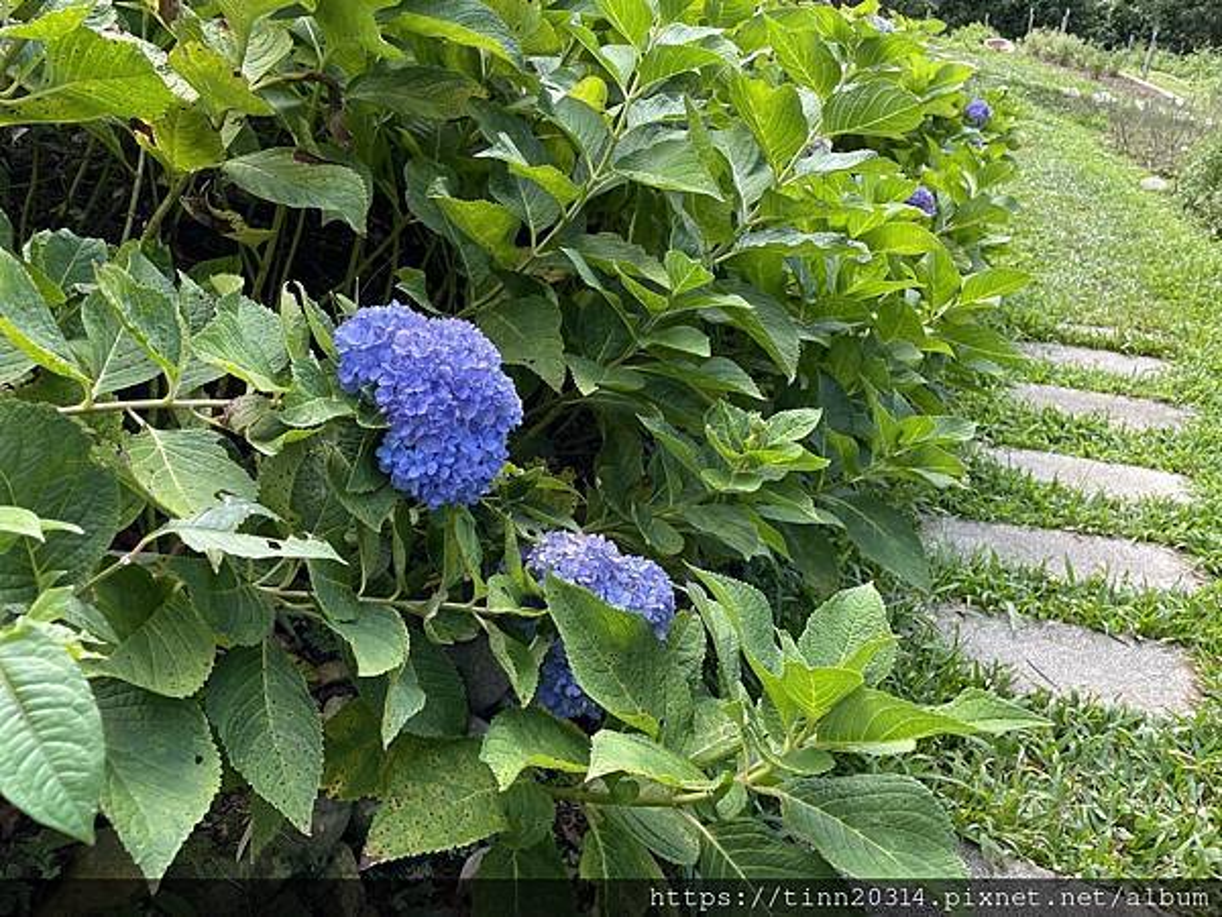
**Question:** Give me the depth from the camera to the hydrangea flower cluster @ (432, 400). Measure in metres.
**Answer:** About 1.334 m

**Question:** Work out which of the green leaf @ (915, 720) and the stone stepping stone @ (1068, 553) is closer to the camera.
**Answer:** The green leaf

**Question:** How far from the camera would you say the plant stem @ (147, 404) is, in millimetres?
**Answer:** About 1310 mm

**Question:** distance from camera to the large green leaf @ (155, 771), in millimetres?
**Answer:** About 1168 mm

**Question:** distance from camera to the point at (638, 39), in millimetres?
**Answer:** About 1765 mm

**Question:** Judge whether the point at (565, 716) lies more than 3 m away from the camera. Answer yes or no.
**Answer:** No

